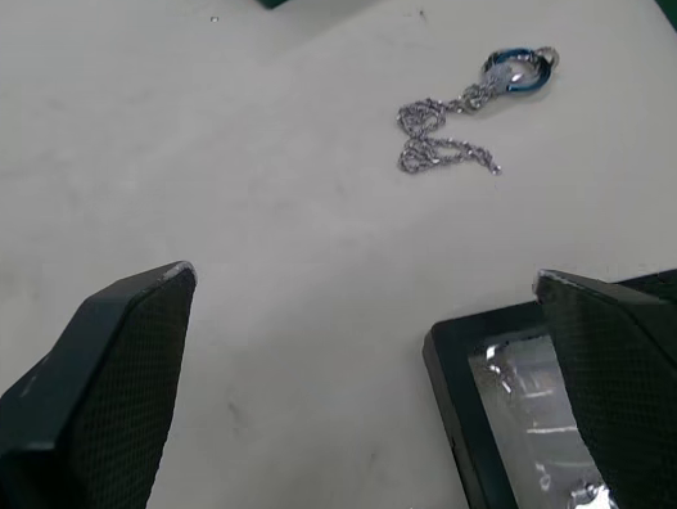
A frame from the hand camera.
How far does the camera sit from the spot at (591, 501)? Around 115 mm
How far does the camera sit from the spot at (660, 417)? Around 67 mm
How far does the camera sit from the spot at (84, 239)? Around 158 mm
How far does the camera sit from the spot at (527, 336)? Around 127 mm
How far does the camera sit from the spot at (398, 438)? Around 129 mm
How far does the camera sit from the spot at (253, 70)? Around 190 mm
